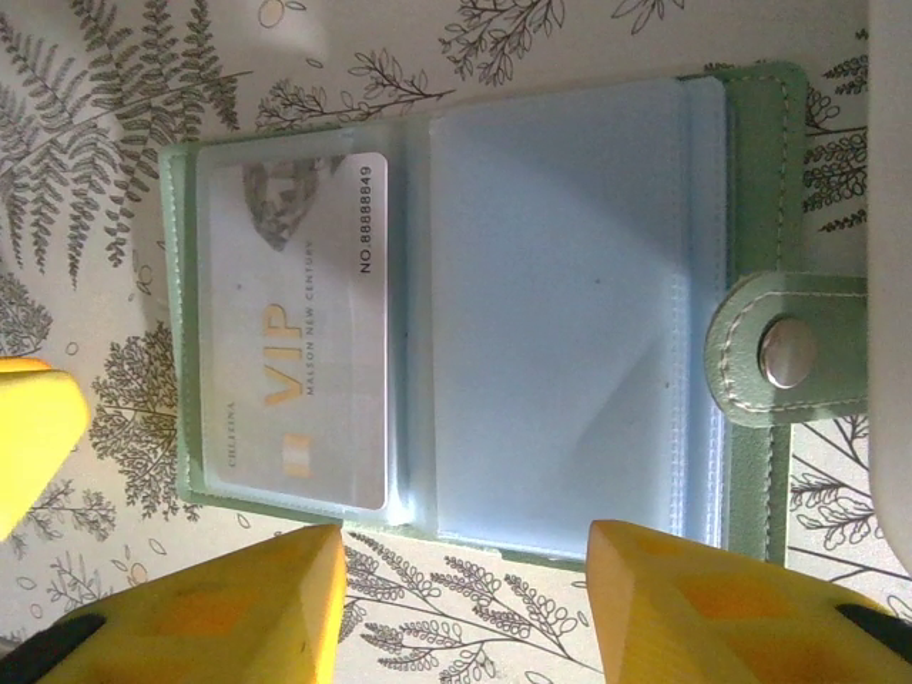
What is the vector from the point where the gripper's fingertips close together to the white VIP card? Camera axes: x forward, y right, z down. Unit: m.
(0.045, -0.043, -0.064)
